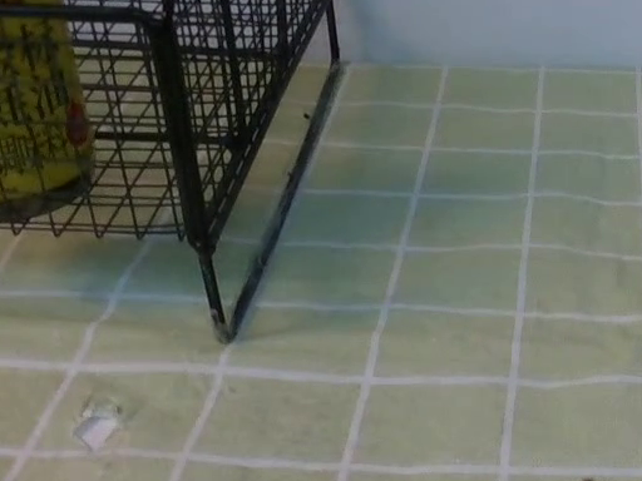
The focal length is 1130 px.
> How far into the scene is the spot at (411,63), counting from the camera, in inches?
23.1in
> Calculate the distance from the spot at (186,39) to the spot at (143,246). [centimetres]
9.2cm
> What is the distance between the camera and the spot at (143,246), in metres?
0.460m
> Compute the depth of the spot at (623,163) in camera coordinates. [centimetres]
48.8cm
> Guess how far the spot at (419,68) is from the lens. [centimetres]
58.2cm
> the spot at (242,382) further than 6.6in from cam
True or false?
true
